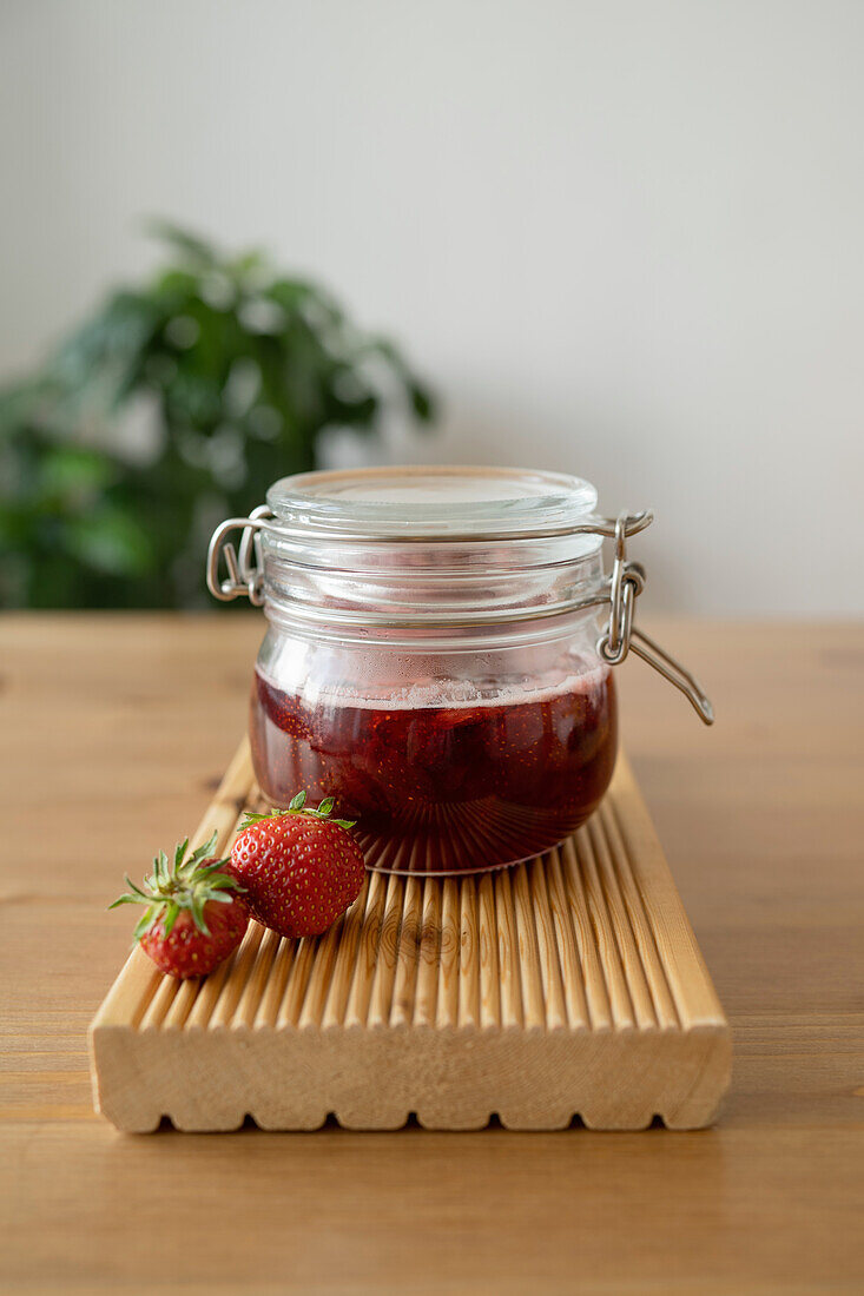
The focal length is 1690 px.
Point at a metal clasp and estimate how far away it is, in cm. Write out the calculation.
Location: (624, 616)
Endpoints: (604, 520), (705, 722)
Size in the image = √((705 - 604)² + (722 - 520)²) = 226 px
True size ≈ 6.2 cm
Depth = focal length × true size / size in the image = 1690 × 6.2 / 226 = 46.4 cm
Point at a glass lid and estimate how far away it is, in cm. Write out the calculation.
Location: (430, 503)
Endpoints: (268, 501), (594, 503)
Size in the image = √((594 - 268)² + (503 - 501)²) = 326 px
True size ≈ 8.9 cm
Depth = focal length × true size / size in the image = 1690 × 8.9 / 326 = 46.1 cm
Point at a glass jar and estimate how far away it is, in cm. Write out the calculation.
Location: (437, 655)
Endpoints: (270, 491), (593, 806)
Size in the image = √((593 - 270)² + (806 - 491)²) = 451 px
True size ≈ 12.1 cm
Depth = focal length × true size / size in the image = 1690 × 12.1 / 451 = 45.3 cm
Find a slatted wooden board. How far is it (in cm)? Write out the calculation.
Location: (439, 1002)
Endpoints: (91, 1044), (704, 971)
Size in the image = √((704 - 91)² + (1044 - 971)²) = 617 px
True size ≈ 14.5 cm
Depth = focal length × true size / size in the image = 1690 × 14.5 / 617 = 39.7 cm
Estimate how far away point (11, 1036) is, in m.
0.43
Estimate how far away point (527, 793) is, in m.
0.45
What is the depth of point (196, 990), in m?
0.41
